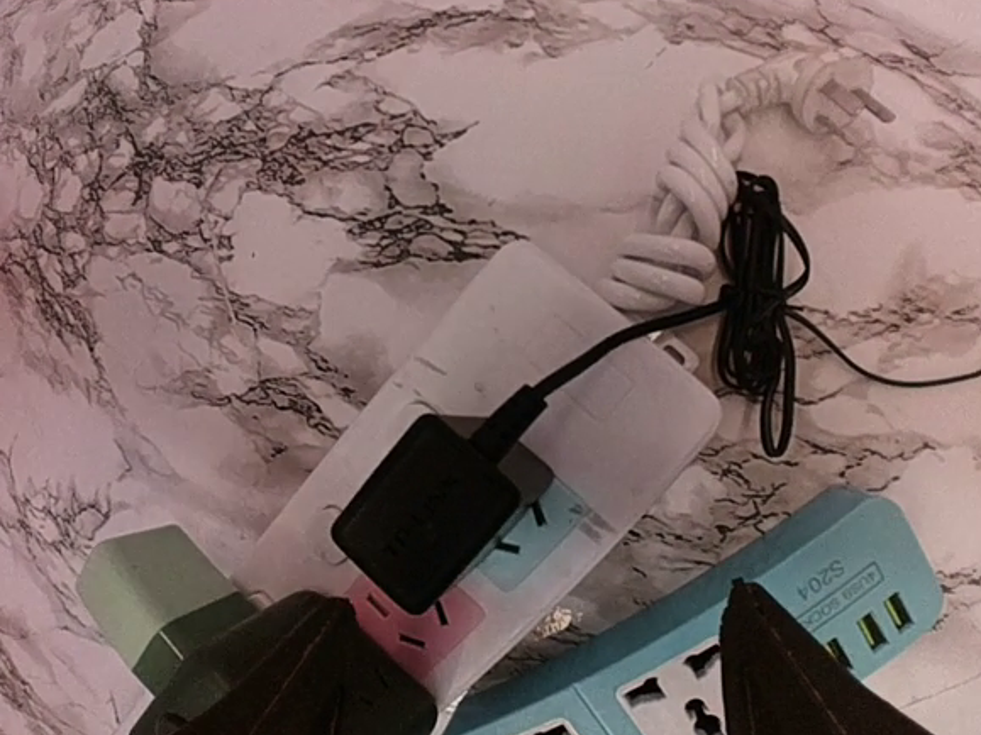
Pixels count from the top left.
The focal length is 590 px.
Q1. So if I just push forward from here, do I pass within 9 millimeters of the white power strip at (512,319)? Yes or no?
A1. No.

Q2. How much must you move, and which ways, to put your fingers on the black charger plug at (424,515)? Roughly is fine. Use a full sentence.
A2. Reaching the black charger plug at (424,515) means the fingers travel 21 millimeters to the left, 9 millimeters up and 20 millimeters forward.

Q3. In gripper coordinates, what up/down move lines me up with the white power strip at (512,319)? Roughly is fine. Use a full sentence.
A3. For the arm to point straight at the white power strip at (512,319), its up/down shift in the end effector's frame is 21 millimeters up.

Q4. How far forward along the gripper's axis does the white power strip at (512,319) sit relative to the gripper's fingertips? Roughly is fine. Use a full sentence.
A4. To be level with the white power strip at (512,319), the gripper must still advance 83 millimeters.

